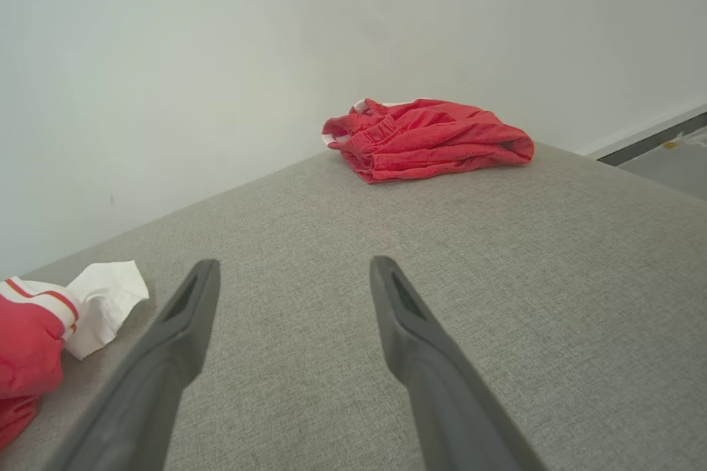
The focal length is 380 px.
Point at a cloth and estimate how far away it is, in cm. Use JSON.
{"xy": [416, 140], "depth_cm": 33.2}
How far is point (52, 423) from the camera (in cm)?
22.0
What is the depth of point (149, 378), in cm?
7.3
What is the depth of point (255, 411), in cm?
19.6
